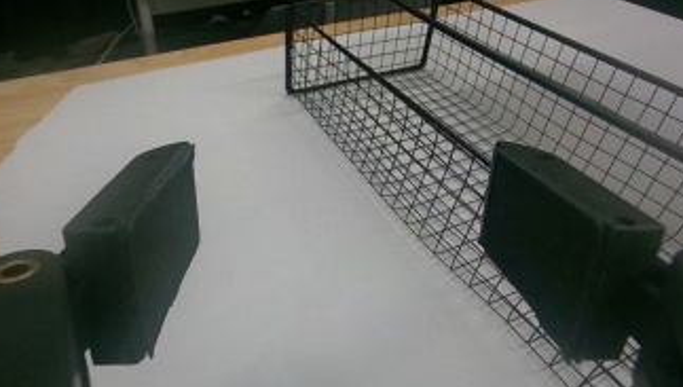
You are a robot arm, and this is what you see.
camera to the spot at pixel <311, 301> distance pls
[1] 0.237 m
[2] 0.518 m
[1]
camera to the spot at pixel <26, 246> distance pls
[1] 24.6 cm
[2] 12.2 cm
[1]
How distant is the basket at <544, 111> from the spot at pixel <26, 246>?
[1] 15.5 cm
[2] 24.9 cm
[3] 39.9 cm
[3]
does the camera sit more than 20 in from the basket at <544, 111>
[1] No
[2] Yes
[1]
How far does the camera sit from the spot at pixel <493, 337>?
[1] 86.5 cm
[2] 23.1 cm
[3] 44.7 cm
[2]
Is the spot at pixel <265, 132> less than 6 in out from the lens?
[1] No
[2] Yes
[1]
